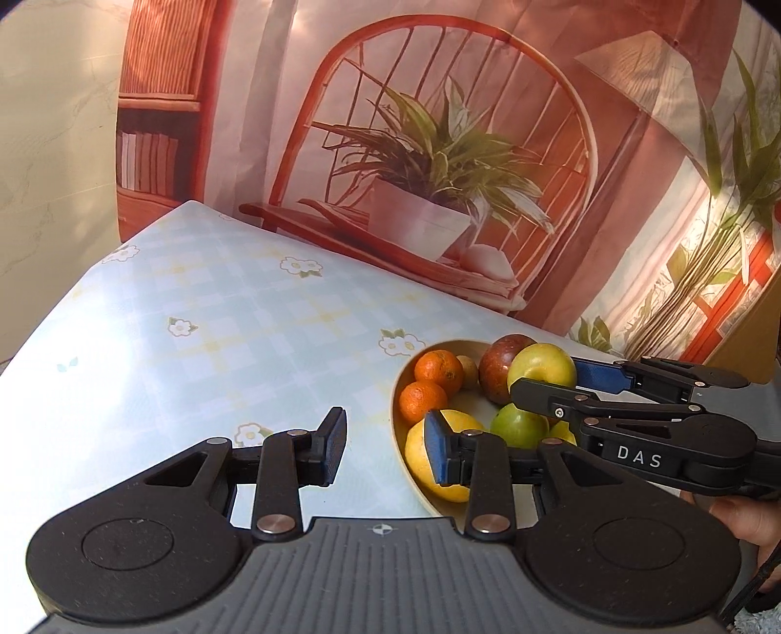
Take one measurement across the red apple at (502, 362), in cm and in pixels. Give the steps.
Actual size ≈ 5.7 cm
Opposite edges: (487, 397), (516, 334)
Apparent size = √((516 - 487)² + (397 - 334)²) = 69 px
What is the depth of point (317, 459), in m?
0.098
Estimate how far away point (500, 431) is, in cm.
24.5
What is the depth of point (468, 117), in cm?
37.7
